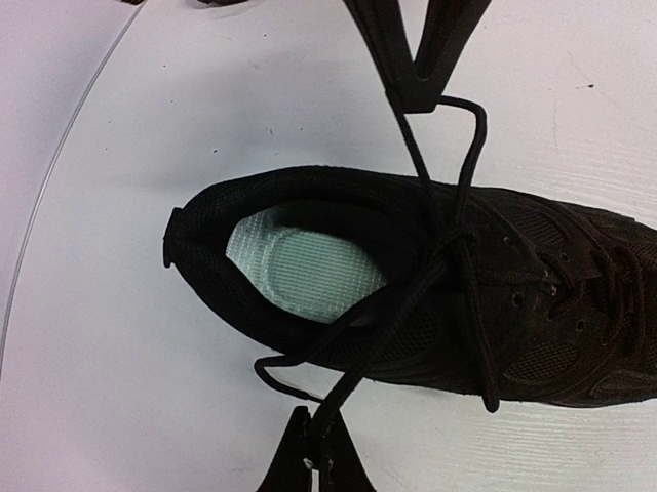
1. Quick one: depth of the point at column 462, row 97 in cm? Say it as you would aloud.
twenty-two centimetres
2. Camera-to-point at column 204, row 313 range in cm? Say it as you would aloud.
twenty-three centimetres
3. Now find how far the point at column 546, row 338 is from the point at column 105, row 318. Give it in cm. Say it as you would aloud.
thirty-one centimetres
4. Of the two, the point at column 546, row 338 and the point at column 105, row 318, which one is farther back?
the point at column 105, row 318
5. How far is the point at column 462, row 97 to the point at column 427, row 36 in cm? Say it as you would aloud.
twelve centimetres
6. Estimate the camera's range to the point at column 81, row 22. Give it in cm. Say it as you would aloud.
thirty-eight centimetres
